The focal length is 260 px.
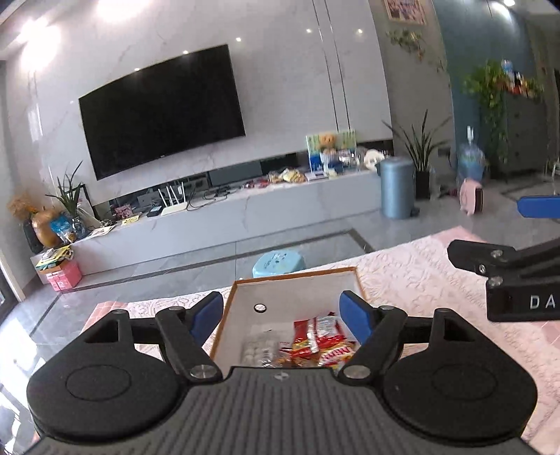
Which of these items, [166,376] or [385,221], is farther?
[385,221]

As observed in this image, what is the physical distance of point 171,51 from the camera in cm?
140.8

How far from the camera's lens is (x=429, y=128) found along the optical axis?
1.947 metres

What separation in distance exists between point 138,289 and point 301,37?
2.080 metres

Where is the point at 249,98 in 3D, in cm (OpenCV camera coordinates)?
(-21.5, -95.4, 166.4)

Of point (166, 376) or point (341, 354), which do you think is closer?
point (166, 376)

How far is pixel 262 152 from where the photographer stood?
6.073 ft

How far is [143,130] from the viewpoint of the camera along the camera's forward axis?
1547mm

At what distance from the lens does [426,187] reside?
6.236 feet

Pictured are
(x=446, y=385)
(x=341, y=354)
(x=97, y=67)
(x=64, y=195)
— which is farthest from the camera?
(x=64, y=195)

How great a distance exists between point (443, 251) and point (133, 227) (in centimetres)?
182.2

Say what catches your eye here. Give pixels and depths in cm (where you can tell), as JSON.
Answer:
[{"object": "lace-covered desk", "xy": [413, 266]}, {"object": "orange-rimmed box", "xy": [298, 275], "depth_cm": 43.8}, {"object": "red snack packets", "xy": [317, 341], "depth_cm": 36.9}]

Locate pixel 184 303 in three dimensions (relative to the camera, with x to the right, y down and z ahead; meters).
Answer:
(-0.234, 0.169, 0.595)

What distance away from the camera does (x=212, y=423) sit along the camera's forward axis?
4.4 cm

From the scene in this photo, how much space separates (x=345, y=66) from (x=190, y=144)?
1293mm

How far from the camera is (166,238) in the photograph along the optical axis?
68.30 inches

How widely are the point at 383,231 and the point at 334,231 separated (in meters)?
0.324

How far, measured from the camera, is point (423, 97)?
1818mm
